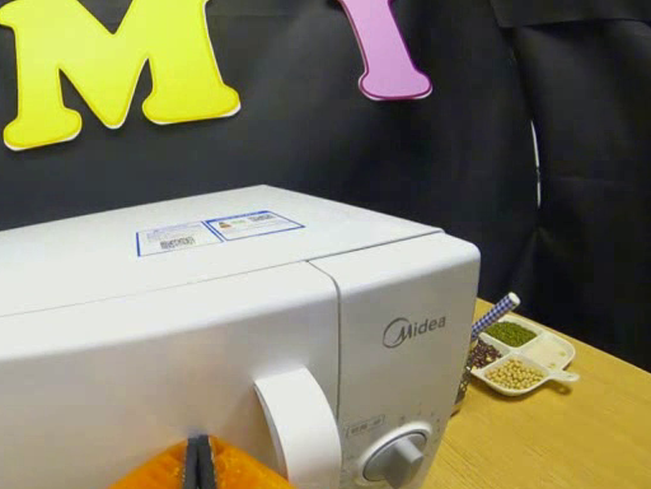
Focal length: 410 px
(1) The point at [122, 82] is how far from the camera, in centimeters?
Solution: 48.7 cm
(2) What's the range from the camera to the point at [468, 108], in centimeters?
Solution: 76.2 cm
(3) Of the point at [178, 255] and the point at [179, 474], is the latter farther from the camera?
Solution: nope
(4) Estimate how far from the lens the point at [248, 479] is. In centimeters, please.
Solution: 10.4 cm
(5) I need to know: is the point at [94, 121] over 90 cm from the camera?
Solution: nope
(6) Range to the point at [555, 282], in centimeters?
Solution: 84.1 cm
